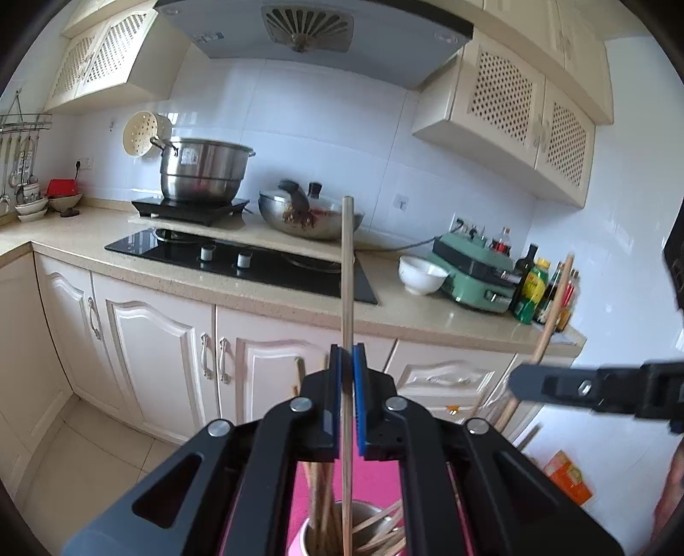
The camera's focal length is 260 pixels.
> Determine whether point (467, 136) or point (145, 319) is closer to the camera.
point (145, 319)
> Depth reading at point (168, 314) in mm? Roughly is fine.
495
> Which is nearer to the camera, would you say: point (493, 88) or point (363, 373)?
point (363, 373)
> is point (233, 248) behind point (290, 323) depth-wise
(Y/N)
Y
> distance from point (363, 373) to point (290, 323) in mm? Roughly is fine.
443
